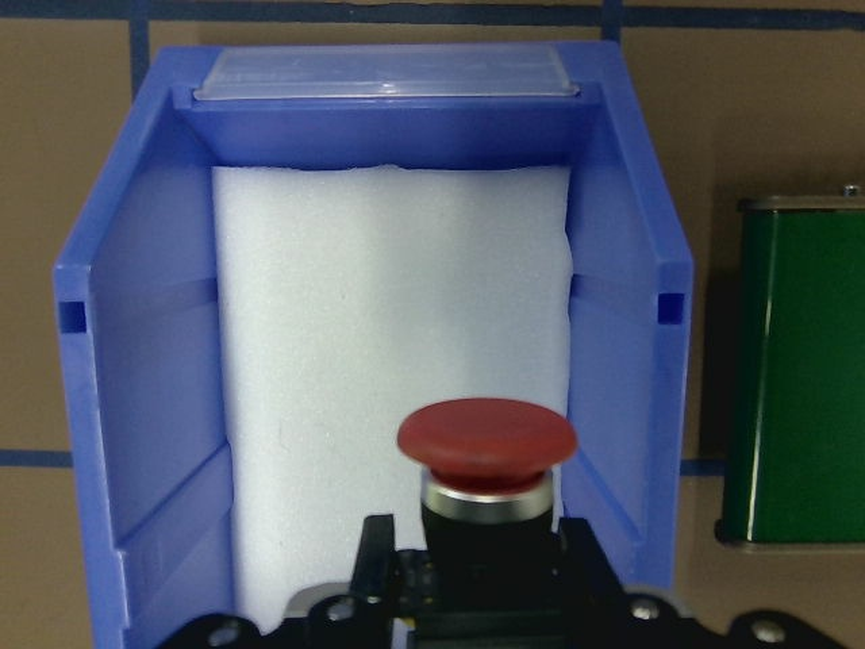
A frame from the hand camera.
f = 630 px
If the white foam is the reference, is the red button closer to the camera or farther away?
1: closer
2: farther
1
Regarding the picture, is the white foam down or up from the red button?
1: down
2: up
2
